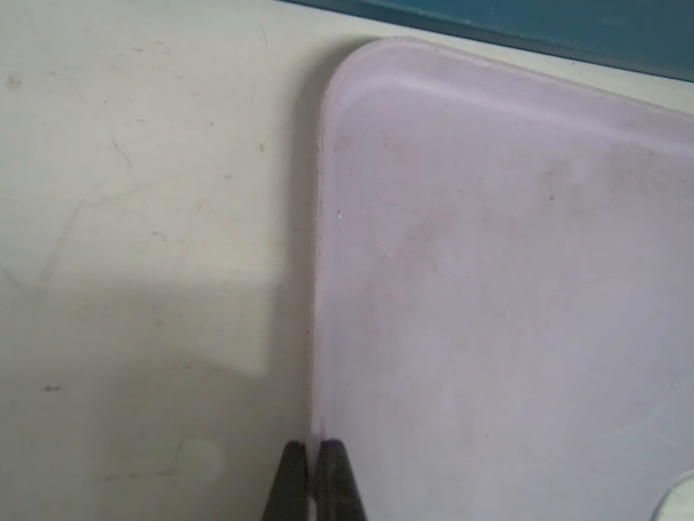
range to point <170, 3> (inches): 4
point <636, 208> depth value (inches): 6
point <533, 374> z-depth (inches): 5
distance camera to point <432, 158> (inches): 5
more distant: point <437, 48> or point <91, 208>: point <437, 48>
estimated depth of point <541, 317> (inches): 5
